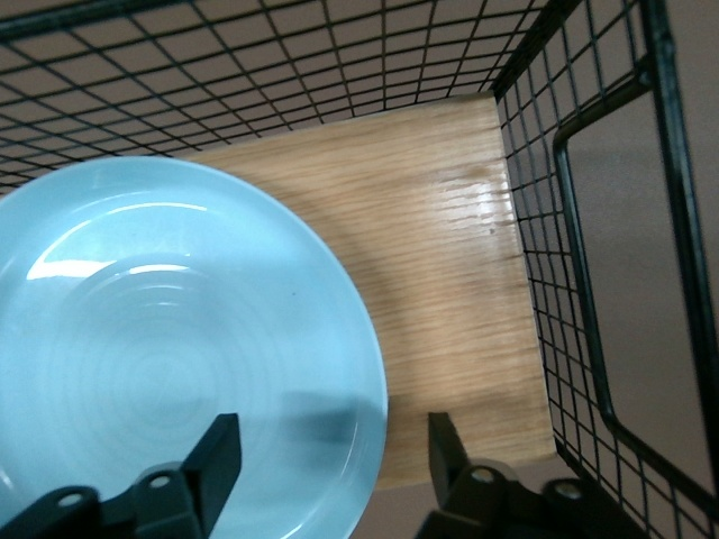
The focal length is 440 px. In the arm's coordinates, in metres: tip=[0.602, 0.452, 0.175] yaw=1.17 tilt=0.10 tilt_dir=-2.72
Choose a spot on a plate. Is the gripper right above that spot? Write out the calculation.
Plate: at (171, 300)
Spot straight below the gripper: (336, 421)
Gap right in the image ≈ -0.067 m
Gap up in the image ≈ 0.048 m
Image right, in the arm's axes = (cos(yaw), sin(yaw)) = (cos(1.17), sin(1.17)) = (0.390, 0.921)
Image up, in the arm's axes = (-sin(yaw), cos(yaw)) = (-0.921, 0.390)
Move = gap right × image right + gap up × image up = -0.067 × (0.390, 0.921) + 0.048 × (-0.921, 0.390) = (-0.070, -0.043) m
Goal = tip + move = (0.602, 0.452) + (-0.070, -0.043) = (0.532, 0.409) m
Length of the move = √((-0.070)² + (-0.043)²) = 0.082 m
Lined up (within 0.02 m)? 0.082 ≥ 0.02, so no
